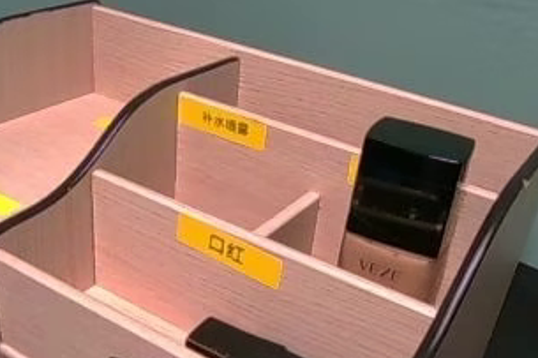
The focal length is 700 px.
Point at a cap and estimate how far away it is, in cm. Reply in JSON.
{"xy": [411, 161], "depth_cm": 24.5}
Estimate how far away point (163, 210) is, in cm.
28.4
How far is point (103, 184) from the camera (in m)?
0.299
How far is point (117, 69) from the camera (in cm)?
41.9
